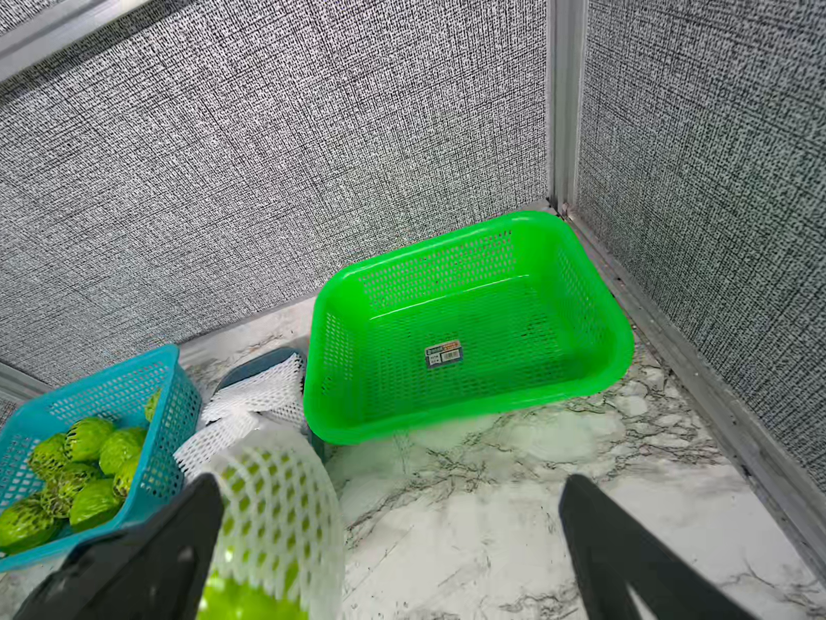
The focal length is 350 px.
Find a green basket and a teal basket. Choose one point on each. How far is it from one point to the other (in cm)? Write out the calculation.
Green basket: pixel (479, 321), depth ≈ 53.6 cm
Teal basket: pixel (111, 394), depth ≈ 61.2 cm
Gap across the image ≈ 64.5 cm
Depth gap = 61.2 − 53.6 = 7.6 cm
Distance = √(gap across the image² + depth gap²) = √(64.5² + 7.6²) = 64.9 cm
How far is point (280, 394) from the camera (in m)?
0.47
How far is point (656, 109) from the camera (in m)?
0.40
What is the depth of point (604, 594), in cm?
8.0
